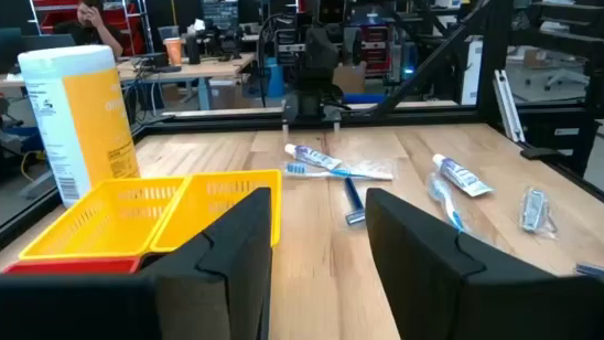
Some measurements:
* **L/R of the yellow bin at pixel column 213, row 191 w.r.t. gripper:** Left
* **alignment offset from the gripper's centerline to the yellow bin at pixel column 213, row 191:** 11 centimeters left, 15 centimeters down
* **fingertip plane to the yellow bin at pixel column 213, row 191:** 30 centimeters
